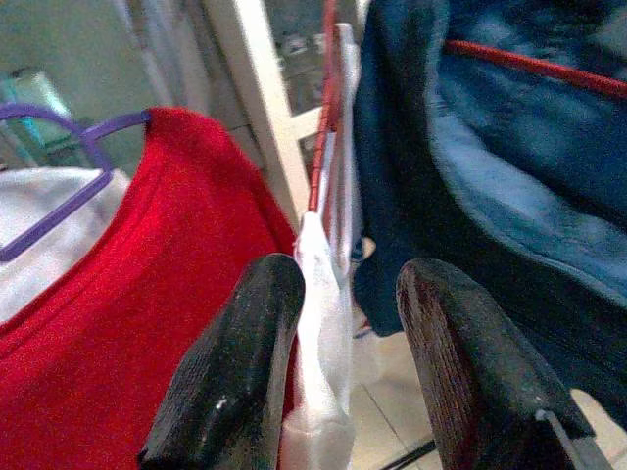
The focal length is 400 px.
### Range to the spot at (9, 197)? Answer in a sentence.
The spot at (9, 197) sits 8.9in from the camera.

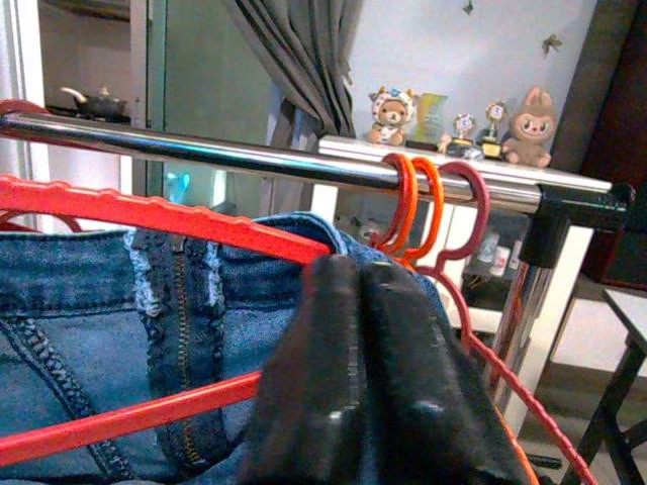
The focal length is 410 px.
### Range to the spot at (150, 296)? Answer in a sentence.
The spot at (150, 296) sits 6.6in from the camera.

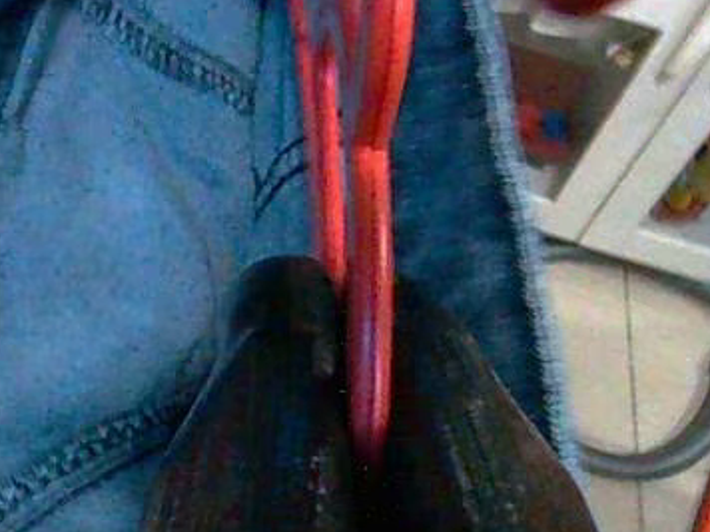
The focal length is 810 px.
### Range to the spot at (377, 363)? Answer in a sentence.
The spot at (377, 363) sits 2.8in from the camera.

